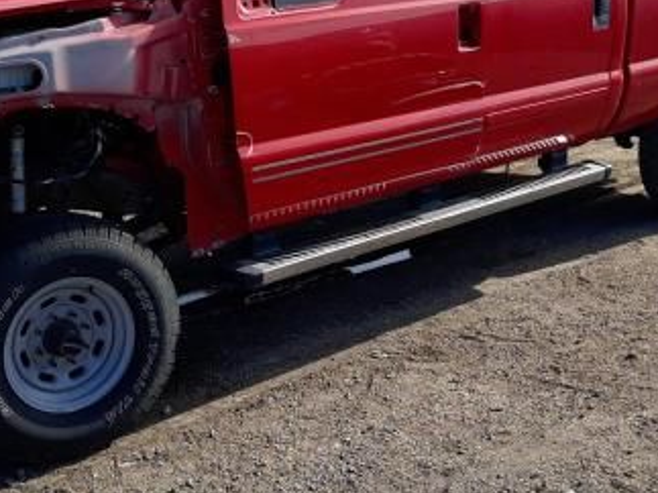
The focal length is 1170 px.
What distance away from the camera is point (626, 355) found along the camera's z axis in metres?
4.79

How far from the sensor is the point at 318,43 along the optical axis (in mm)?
4359

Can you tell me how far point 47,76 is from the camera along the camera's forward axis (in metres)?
3.69

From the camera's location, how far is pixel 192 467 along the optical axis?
3.93 metres

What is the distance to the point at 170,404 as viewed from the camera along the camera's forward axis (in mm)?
4466

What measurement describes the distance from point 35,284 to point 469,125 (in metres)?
2.13

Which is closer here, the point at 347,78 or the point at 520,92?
the point at 347,78

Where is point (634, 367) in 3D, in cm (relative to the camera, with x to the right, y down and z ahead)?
(119, 47, 467)

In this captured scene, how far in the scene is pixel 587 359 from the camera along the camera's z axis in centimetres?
477

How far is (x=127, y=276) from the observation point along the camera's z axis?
13.1 feet

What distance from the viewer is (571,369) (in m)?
4.67

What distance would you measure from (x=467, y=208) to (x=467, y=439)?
141cm

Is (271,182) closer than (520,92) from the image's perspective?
Yes

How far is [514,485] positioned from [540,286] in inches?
81.6

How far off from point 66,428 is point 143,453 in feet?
0.97

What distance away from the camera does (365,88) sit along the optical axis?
4582 mm

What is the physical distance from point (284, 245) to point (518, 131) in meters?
1.19

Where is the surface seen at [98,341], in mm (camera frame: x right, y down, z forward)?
(-806, 332, 4070)

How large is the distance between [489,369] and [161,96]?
170cm

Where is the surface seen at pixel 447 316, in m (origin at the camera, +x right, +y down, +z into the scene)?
(0.53, 0.31, 5.30)
